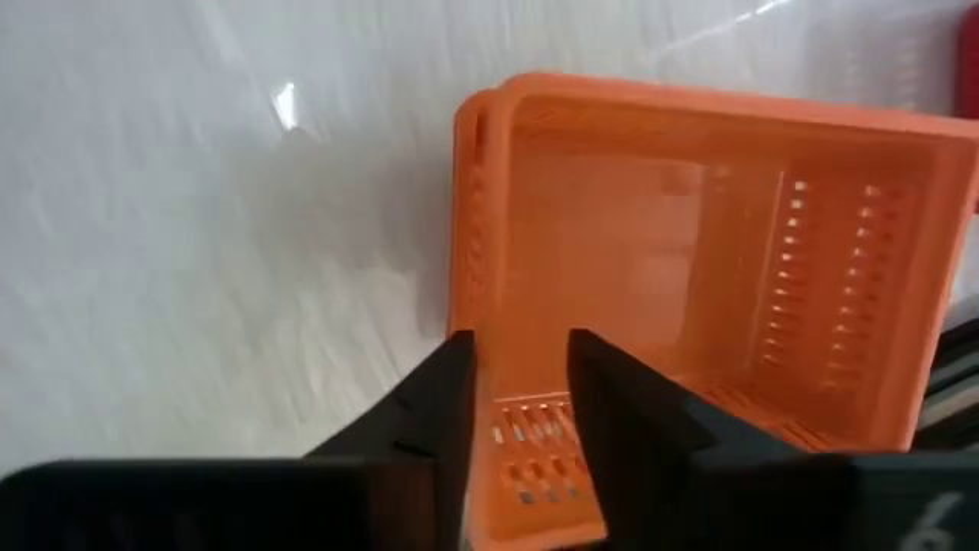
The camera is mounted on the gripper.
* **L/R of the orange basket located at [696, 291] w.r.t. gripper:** right
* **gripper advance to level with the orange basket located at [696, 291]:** 9.4 centimetres
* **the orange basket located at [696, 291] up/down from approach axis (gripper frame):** down 2.1 centimetres
